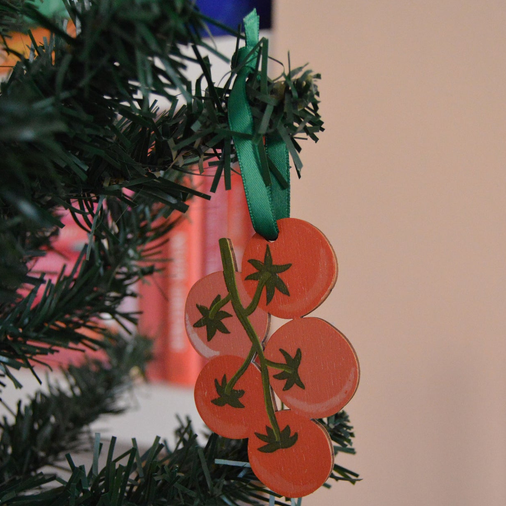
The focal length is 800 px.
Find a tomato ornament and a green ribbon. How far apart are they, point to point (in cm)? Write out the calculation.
Tomato ornament: pixel (248, 309), depth: about 26.3 cm
Green ribbon: pixel (252, 144), depth: about 24.1 cm
Offset across the image: about 4.8 cm
Depth offset = 26.3 - 24.1 = 2.2 cm
Straight-line distance = sqrt(offset across the image^2 + depth offset^2) = sqrt(4.8^2 + 2.2^2) = 5.3 cm
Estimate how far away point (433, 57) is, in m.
0.46
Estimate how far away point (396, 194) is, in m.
0.48
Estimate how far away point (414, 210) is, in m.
0.48
